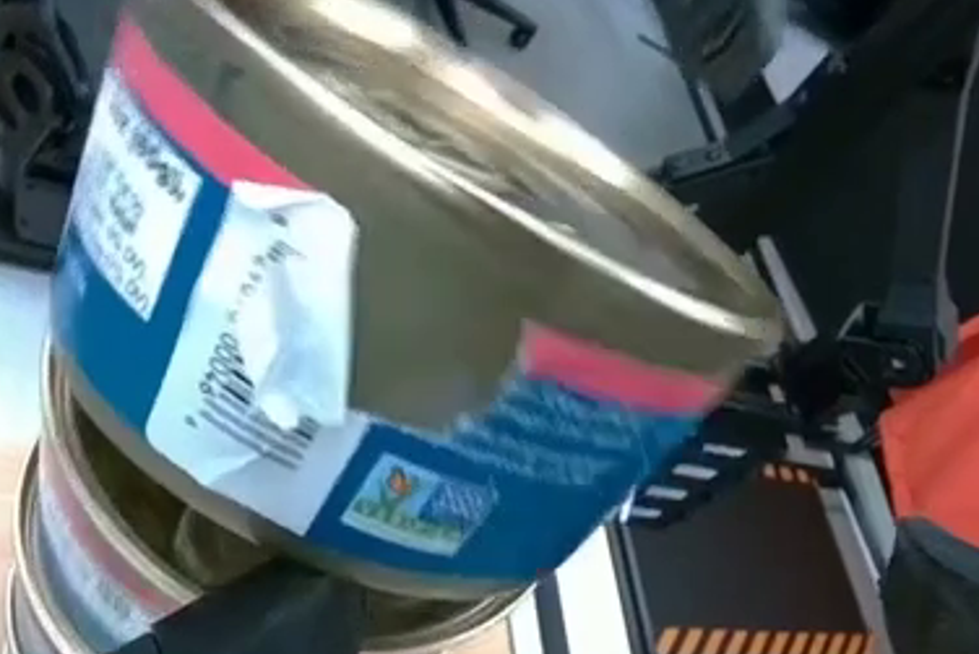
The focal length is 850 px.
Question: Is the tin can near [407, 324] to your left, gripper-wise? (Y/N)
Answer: Y

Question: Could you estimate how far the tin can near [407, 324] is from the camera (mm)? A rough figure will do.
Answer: ~79 millimetres

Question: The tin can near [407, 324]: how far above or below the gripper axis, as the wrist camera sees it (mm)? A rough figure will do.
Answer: up: 37 millimetres

